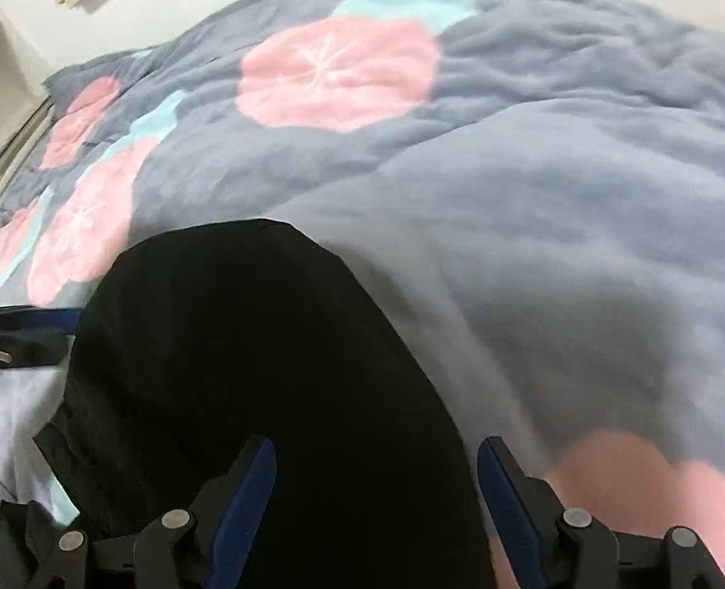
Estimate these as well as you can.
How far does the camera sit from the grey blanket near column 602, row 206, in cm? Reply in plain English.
The distance between the lens and the grey blanket near column 602, row 206 is 18.3cm.
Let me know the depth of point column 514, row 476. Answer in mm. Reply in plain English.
The camera is separated from point column 514, row 476 by 86mm.
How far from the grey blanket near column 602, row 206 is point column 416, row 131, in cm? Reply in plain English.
Measured in 3D, the distance from point column 416, row 131 to the grey blanket near column 602, row 206 is 13.6cm.
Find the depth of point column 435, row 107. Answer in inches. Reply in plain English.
From the viewpoint of this photo, point column 435, row 107 is 10.2in away.
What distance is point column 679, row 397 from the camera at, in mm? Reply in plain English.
Measured from the camera, point column 679, row 397 is 132mm away.
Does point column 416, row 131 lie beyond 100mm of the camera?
Yes
